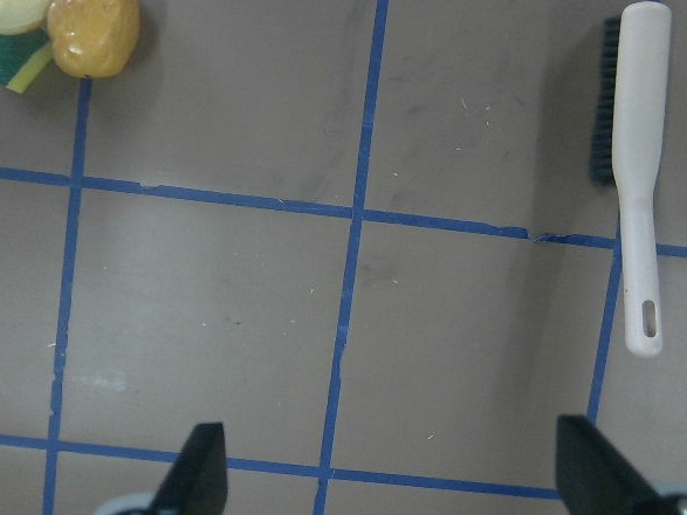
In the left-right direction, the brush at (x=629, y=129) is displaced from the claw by 20.6 cm right.
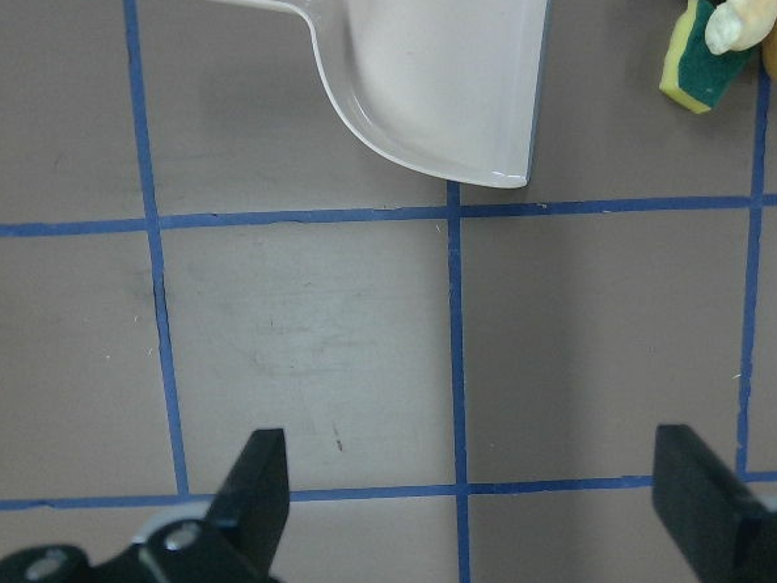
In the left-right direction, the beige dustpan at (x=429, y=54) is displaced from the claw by 1.7 cm left.
